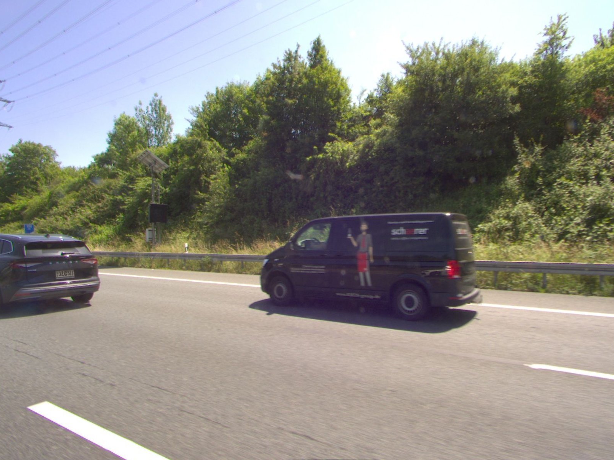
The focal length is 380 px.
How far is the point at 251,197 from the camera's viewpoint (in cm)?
2356

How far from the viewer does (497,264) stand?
36.4 ft

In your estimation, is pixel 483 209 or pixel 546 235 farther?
pixel 483 209

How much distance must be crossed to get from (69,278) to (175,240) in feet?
54.8

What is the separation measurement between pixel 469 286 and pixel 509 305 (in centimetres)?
285

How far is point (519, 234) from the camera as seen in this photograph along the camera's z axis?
46.4 ft

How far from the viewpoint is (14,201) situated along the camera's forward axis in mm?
50262

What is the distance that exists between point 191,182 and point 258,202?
702 centimetres

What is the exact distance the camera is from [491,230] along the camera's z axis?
14715 millimetres

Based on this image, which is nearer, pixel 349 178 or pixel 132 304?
pixel 132 304

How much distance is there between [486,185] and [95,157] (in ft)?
148

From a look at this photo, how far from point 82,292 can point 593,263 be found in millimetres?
13279

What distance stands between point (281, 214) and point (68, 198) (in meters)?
27.6

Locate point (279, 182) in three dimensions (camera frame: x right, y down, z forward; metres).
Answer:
(-1.63, -2.75, 22.80)

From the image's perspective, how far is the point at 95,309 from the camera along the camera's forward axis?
836cm

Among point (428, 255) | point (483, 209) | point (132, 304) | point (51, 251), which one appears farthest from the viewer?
point (483, 209)

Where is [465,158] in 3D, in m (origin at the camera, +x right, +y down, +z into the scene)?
(8.18, -3.57, 19.04)

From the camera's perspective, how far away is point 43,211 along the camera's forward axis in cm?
4267

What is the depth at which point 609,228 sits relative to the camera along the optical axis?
12517mm

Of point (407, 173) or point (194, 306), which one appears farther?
point (407, 173)

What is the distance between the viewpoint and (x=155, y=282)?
43.7 feet

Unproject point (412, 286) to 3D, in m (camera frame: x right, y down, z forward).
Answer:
(1.97, 1.02, 6.92)

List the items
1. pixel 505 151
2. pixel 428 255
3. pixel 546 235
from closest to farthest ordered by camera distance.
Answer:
pixel 428 255 < pixel 546 235 < pixel 505 151
